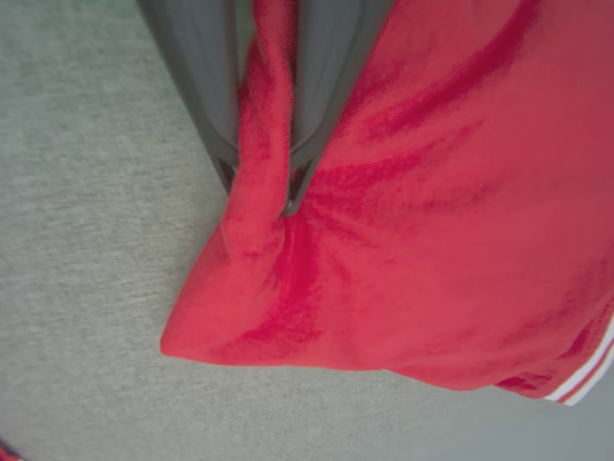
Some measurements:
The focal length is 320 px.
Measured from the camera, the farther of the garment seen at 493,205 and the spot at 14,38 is the garment seen at 493,205.
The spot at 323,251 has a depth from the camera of 11 cm.
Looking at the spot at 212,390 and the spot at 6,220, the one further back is the spot at 212,390.
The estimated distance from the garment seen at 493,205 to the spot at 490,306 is 5 cm.
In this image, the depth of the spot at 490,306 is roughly 14 cm.
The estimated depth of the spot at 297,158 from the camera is 8 cm.
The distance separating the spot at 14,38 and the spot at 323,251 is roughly 10 cm.
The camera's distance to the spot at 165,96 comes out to 8 cm.
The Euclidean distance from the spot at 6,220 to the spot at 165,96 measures 6 cm.
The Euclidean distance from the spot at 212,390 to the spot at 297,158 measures 12 cm.
